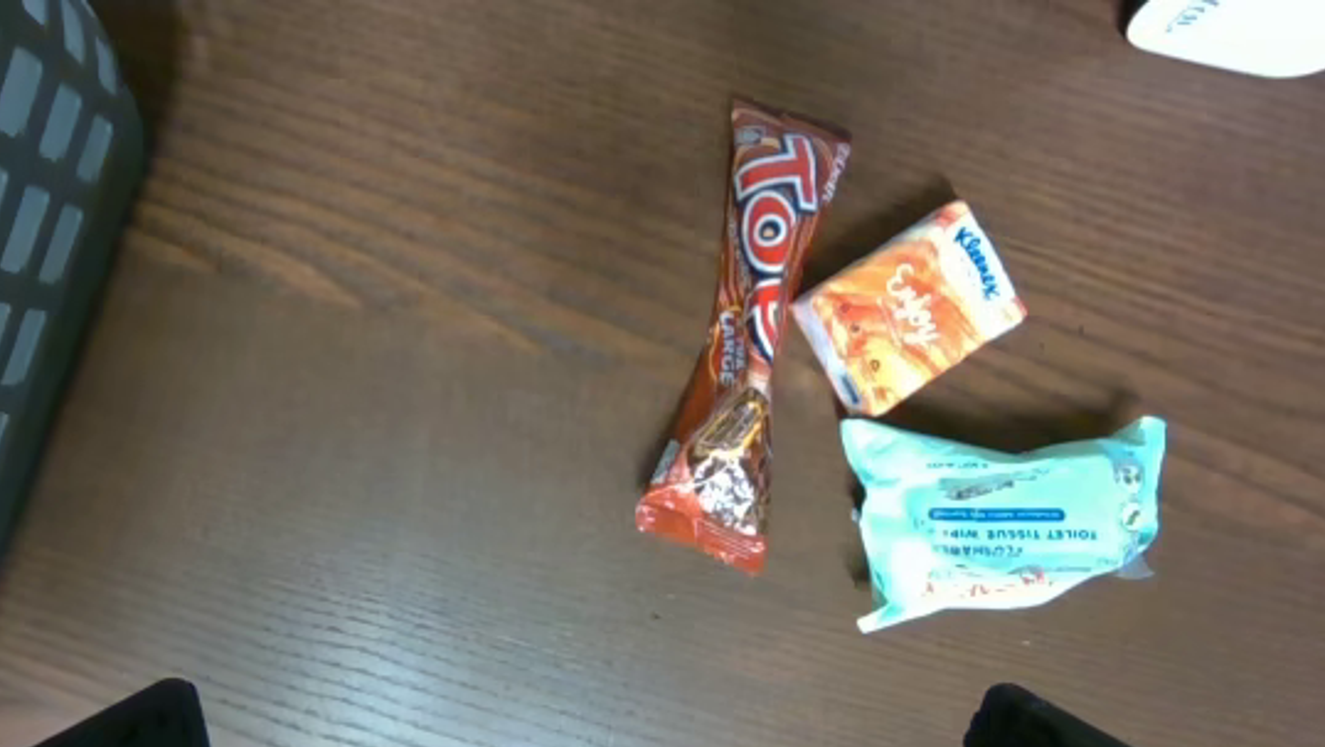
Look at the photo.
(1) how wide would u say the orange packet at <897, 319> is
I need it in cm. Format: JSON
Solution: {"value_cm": 5.1}
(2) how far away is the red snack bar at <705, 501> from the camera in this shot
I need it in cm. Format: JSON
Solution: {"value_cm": 30.1}
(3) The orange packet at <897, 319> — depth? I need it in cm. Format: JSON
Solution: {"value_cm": 29.7}
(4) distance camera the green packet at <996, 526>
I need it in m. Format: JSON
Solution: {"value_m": 0.288}
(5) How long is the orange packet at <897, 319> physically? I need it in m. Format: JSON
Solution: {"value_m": 0.075}
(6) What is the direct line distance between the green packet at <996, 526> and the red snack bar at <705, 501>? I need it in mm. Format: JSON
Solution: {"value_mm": 104}
